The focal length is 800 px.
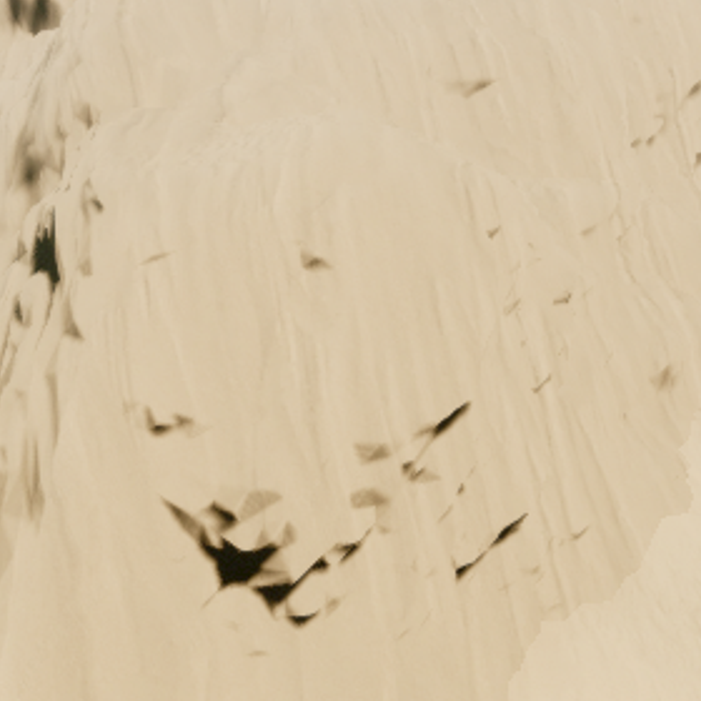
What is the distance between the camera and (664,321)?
24.3 m

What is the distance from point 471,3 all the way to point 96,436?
23715mm

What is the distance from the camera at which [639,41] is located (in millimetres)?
34756

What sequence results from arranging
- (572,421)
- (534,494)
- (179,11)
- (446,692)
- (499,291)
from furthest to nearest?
(179,11) > (572,421) > (499,291) > (534,494) > (446,692)

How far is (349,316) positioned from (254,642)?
5855mm

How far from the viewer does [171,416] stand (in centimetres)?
1373

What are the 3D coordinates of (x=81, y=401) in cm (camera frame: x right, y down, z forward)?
(-470, 89, 1335)

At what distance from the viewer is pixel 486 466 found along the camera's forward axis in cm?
1528

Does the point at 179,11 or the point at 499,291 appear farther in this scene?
the point at 179,11

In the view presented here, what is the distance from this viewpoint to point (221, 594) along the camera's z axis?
13.9m

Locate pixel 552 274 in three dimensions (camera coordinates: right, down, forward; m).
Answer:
(4.52, -1.78, 19.46)

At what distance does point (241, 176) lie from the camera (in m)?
15.5

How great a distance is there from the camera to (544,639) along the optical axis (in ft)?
54.0

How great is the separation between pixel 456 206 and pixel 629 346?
883cm

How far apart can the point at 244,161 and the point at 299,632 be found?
8.98m

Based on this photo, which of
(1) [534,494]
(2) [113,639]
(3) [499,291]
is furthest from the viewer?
(3) [499,291]

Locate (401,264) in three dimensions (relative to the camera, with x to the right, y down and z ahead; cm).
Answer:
(83, -157, 1477)

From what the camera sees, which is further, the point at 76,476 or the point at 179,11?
the point at 179,11

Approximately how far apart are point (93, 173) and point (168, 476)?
683 cm

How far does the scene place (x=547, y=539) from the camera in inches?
634

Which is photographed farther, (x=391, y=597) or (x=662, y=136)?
(x=662, y=136)

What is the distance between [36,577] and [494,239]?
11.2 meters

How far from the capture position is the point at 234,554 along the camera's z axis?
13.8 metres
